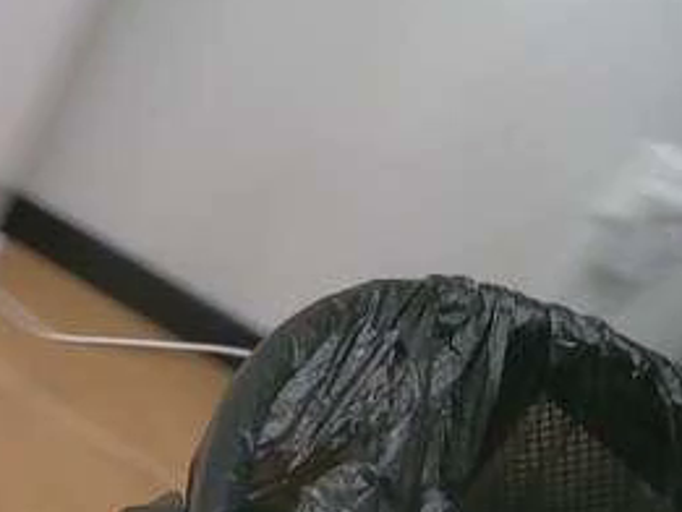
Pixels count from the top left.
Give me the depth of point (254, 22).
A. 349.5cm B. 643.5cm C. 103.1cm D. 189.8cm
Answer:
C. 103.1cm
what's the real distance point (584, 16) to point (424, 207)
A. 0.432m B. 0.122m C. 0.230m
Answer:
C. 0.230m
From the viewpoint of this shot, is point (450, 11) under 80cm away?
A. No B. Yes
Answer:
A. No
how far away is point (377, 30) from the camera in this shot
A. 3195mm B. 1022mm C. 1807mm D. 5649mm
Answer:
B. 1022mm
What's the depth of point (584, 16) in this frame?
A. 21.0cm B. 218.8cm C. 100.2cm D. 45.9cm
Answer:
C. 100.2cm
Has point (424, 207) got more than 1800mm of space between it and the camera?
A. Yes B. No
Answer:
B. No
